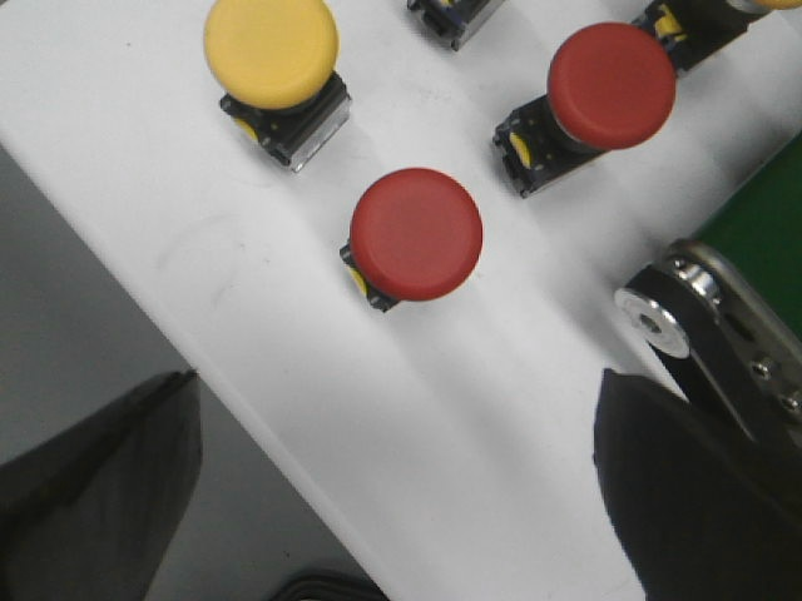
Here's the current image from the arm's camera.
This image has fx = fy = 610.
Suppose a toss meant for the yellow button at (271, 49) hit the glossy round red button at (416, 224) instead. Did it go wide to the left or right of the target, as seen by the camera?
right
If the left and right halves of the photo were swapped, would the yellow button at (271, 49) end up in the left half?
no
